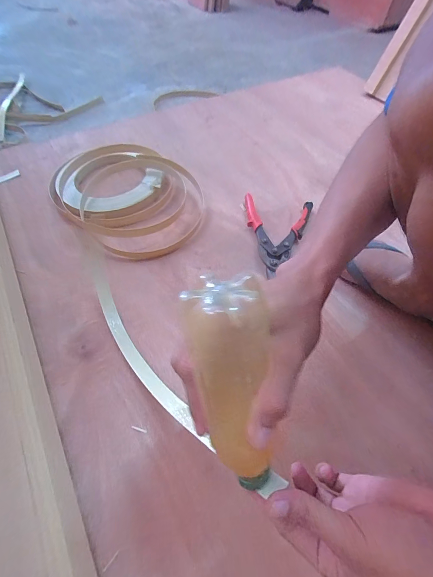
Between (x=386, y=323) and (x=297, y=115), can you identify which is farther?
(x=297, y=115)

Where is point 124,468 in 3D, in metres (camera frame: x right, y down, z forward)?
(-0.111, 0.217, 0.351)

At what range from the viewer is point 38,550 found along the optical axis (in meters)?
0.284

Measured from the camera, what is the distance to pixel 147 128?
77.2 centimetres

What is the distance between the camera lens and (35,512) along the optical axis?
305 mm

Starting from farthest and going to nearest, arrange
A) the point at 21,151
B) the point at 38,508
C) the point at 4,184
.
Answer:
the point at 21,151 → the point at 4,184 → the point at 38,508

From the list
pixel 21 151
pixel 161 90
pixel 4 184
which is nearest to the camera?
pixel 4 184

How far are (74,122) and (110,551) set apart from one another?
1.105 metres

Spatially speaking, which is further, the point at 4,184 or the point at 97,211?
the point at 4,184

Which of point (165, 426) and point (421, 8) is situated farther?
point (421, 8)

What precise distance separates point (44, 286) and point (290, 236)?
450mm

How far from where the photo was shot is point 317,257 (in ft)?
0.808

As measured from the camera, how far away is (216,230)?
22.97 inches

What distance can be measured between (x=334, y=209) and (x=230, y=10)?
2064 millimetres

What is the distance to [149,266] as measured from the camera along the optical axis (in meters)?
0.530

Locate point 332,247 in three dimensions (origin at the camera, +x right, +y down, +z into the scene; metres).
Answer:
(0.100, -0.036, 0.250)

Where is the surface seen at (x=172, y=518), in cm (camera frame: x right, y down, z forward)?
(-5.0, 26.1, 33.0)

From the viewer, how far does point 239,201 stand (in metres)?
0.633

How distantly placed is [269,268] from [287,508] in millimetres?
363

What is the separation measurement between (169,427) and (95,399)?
0.109m

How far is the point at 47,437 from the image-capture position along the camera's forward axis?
0.360m

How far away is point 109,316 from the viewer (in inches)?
18.43

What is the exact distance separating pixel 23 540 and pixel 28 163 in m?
0.737
